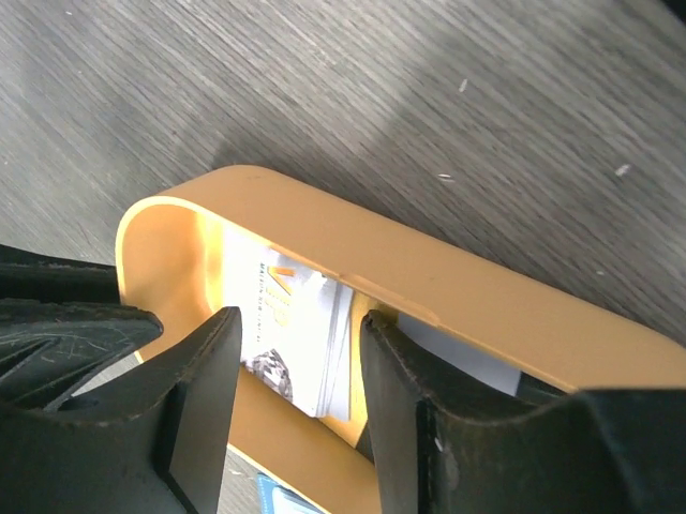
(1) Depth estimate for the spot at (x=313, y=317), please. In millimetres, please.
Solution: 161 mm
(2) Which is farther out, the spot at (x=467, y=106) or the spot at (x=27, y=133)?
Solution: the spot at (x=27, y=133)
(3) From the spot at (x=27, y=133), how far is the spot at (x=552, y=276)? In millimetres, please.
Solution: 246 mm
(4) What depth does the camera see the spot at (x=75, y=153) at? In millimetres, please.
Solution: 210 mm
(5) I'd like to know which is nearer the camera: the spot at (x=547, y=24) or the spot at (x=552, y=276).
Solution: the spot at (x=547, y=24)
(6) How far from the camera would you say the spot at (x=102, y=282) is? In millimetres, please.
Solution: 169 mm
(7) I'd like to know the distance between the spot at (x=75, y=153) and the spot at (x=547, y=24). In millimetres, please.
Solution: 201 mm
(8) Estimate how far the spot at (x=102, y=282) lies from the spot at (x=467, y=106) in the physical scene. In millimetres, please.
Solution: 140 mm
